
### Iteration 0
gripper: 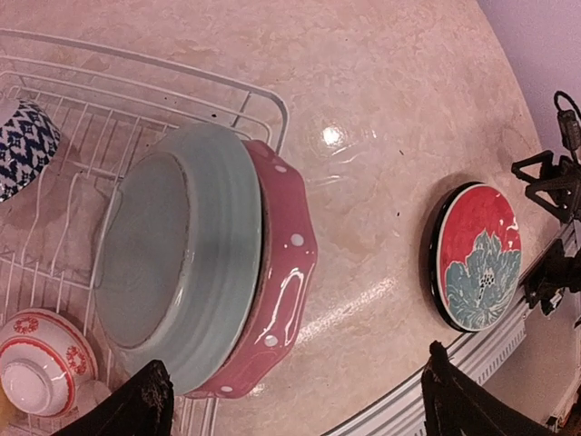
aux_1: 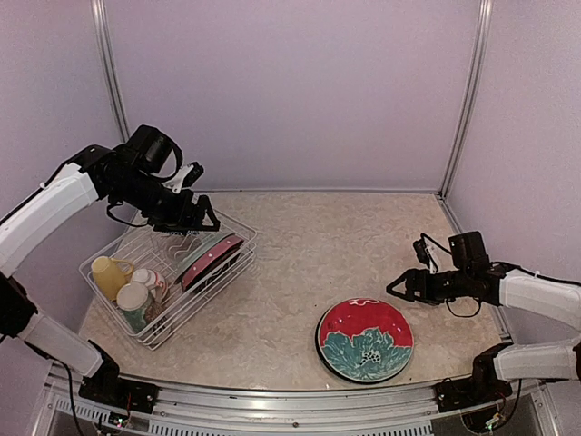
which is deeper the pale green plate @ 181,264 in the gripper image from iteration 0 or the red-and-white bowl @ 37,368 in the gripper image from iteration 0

The red-and-white bowl is the farther one.

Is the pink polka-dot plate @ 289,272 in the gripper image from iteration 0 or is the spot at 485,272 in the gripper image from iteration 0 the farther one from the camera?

The spot at 485,272 in the gripper image from iteration 0 is deeper.


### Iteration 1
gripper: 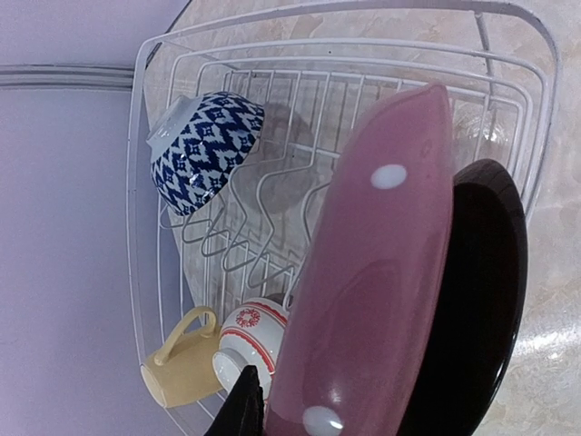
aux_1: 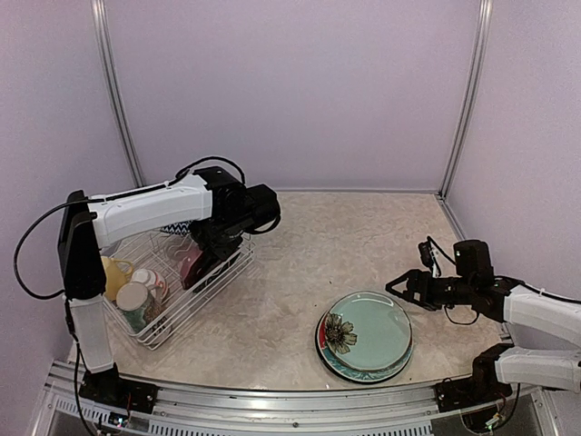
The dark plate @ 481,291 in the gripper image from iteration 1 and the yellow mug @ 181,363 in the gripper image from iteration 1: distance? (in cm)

That's roughly 31.3 cm.

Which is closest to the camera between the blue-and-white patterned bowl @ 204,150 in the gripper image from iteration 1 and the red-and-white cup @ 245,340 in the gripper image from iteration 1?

The blue-and-white patterned bowl is in front.

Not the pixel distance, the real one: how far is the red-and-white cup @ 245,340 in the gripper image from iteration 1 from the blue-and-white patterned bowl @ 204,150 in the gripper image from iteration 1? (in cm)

The distance is about 16.4 cm.

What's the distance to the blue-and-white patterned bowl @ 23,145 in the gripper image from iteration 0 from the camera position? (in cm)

Close to 17.5 cm.

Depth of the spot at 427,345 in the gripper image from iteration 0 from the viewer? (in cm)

40.3 cm.

